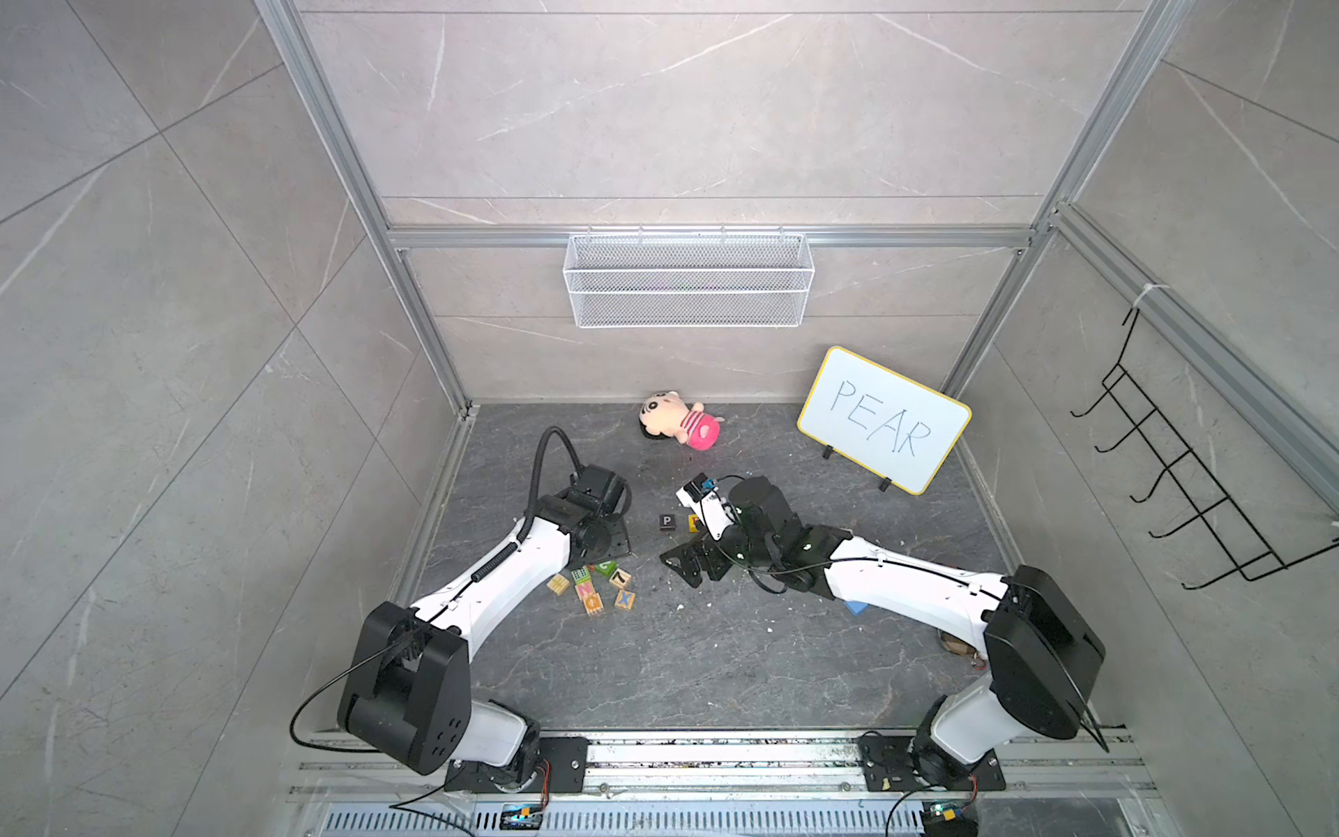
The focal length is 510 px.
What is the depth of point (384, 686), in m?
0.449
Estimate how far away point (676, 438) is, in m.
1.109
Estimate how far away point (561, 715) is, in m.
0.800
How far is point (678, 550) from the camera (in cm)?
72.4
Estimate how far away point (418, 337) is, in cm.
108.4
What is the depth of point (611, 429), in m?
1.188
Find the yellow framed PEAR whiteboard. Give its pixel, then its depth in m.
(907, 433), 1.019 m
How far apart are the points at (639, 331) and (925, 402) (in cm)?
60.1
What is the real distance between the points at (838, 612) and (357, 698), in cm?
73.6
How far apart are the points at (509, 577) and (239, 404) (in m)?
0.445
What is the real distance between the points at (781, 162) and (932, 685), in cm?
89.6
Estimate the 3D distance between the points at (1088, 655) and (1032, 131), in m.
0.807
